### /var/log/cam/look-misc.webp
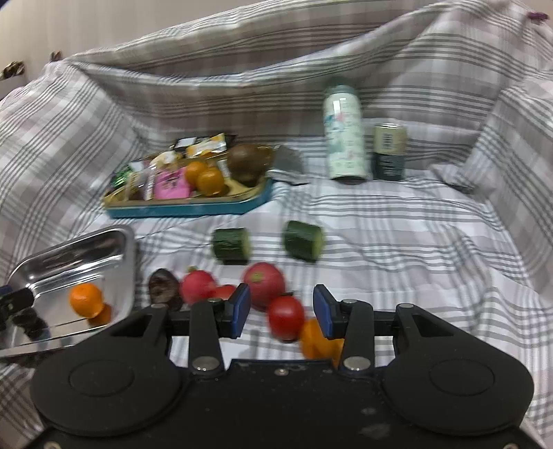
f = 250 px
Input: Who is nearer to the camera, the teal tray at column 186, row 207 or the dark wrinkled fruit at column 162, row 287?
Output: The dark wrinkled fruit
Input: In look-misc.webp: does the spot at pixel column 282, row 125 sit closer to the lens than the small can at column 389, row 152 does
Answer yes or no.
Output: No
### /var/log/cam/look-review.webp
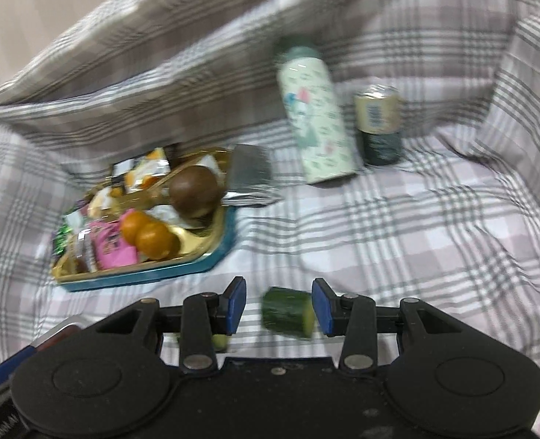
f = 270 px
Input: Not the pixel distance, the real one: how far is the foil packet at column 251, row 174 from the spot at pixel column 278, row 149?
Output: Roughly 2.8 in
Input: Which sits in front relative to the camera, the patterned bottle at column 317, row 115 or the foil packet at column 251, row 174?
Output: The patterned bottle
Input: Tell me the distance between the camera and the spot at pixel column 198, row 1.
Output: Roughly 10.1 in
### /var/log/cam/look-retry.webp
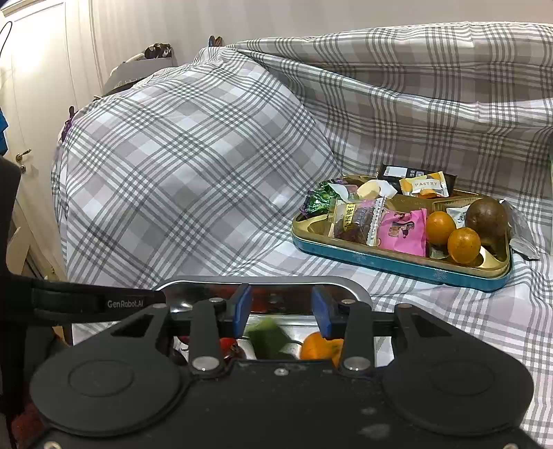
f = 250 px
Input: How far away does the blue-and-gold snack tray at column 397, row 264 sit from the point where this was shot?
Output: Roughly 10.4 in
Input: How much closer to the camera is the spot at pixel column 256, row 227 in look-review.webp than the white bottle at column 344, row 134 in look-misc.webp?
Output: 4.1 in
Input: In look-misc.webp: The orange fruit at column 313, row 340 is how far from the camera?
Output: Roughly 6.7 in
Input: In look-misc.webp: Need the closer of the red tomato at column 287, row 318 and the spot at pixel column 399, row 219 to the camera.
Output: The red tomato at column 287, row 318
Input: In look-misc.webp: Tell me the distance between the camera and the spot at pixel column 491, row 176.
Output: Roughly 11.8 in
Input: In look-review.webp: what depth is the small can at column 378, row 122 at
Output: Roughly 11.1 in
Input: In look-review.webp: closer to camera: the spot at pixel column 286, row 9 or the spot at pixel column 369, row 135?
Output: The spot at pixel column 286, row 9
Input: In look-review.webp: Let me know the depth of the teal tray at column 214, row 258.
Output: Roughly 10.4 in
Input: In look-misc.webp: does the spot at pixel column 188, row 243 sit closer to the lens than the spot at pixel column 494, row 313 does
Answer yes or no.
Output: No
